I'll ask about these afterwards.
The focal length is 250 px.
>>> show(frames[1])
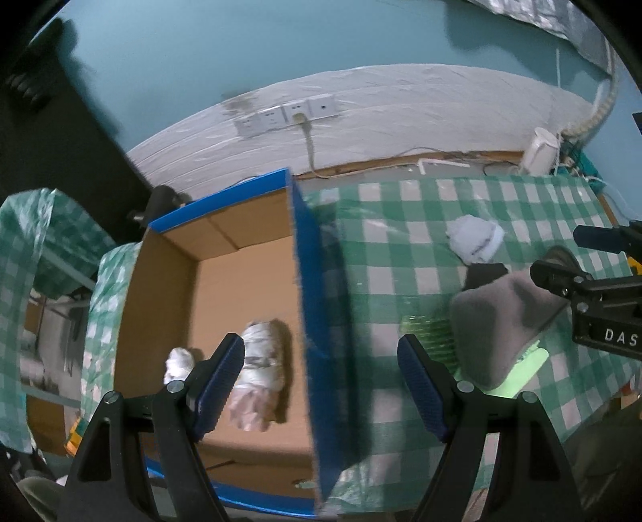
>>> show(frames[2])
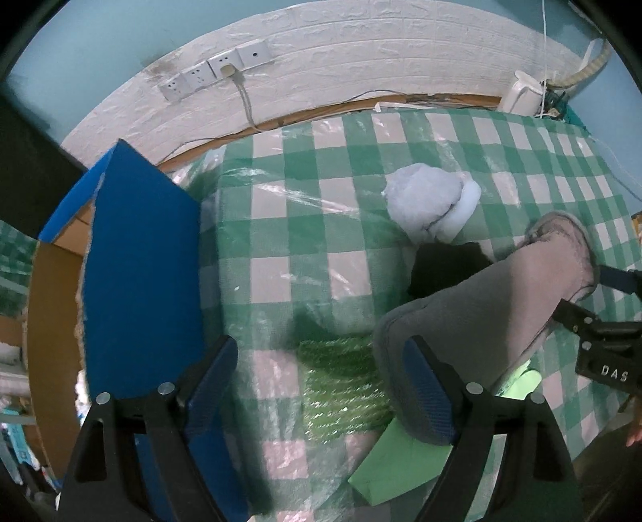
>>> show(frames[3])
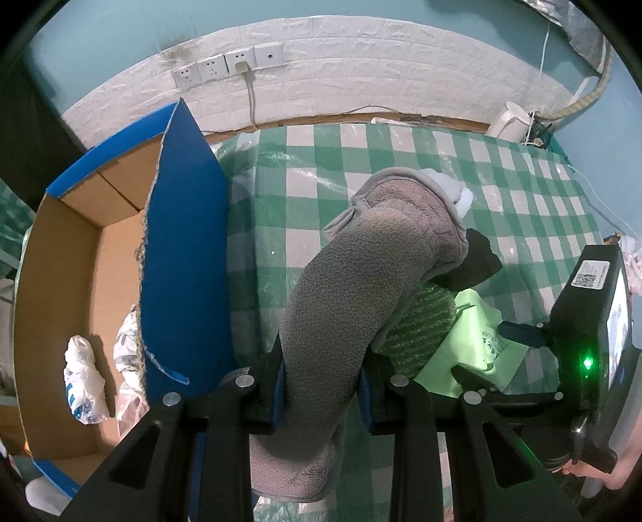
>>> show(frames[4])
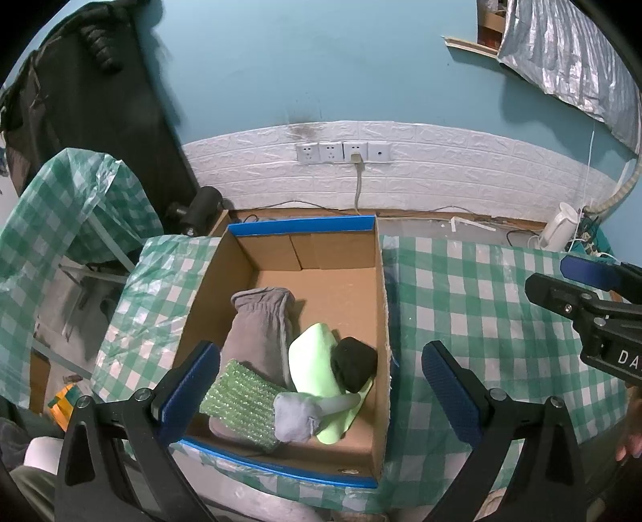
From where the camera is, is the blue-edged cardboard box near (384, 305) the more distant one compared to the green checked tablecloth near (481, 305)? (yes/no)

No

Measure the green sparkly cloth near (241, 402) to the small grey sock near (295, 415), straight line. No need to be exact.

About 7 centimeters

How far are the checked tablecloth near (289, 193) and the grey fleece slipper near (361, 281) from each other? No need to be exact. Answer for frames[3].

About 15 centimeters

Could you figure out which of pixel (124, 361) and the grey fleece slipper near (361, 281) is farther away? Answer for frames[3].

Pixel (124, 361)

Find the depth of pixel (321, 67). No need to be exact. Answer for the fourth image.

About 55 centimeters

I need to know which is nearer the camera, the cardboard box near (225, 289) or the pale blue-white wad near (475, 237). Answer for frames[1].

The pale blue-white wad

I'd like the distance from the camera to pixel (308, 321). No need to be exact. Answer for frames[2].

About 17 centimeters

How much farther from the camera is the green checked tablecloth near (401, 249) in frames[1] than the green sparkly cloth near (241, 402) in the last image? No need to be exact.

7 centimeters

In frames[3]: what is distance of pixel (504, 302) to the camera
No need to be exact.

About 20 centimeters

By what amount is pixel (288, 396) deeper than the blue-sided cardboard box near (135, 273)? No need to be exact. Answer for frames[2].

About 3 centimeters

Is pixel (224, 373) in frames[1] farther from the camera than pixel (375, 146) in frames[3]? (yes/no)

No

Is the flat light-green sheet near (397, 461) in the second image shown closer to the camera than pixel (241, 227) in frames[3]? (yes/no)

Yes

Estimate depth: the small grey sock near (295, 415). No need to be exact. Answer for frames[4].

About 20 centimeters

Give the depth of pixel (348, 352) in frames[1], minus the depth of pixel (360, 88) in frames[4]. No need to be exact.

-35 centimeters

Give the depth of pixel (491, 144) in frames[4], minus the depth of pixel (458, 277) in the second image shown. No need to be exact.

47 centimeters

